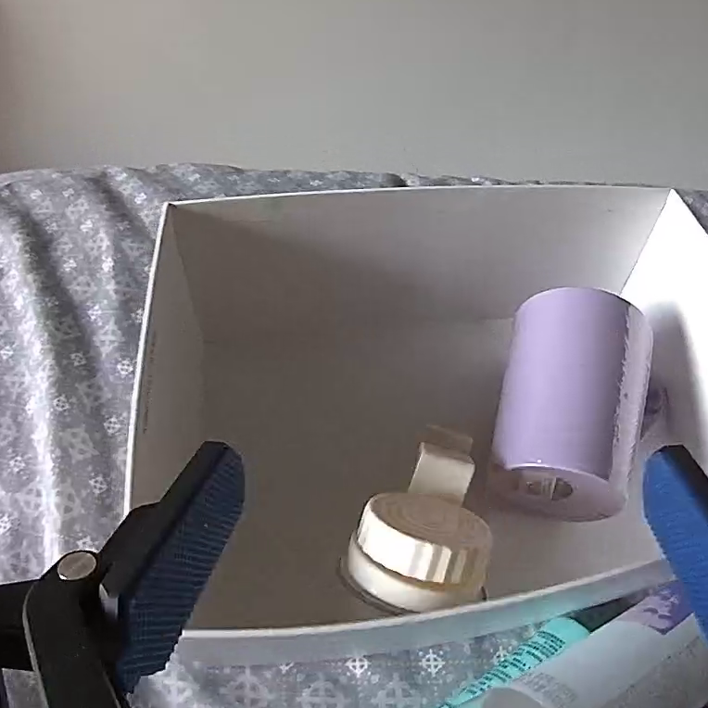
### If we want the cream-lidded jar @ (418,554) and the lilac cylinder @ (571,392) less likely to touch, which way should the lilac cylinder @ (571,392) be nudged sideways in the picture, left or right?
Right

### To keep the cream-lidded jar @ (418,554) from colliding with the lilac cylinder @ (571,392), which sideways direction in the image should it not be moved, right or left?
Right

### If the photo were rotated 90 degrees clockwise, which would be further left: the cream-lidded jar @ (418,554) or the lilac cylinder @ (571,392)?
The cream-lidded jar

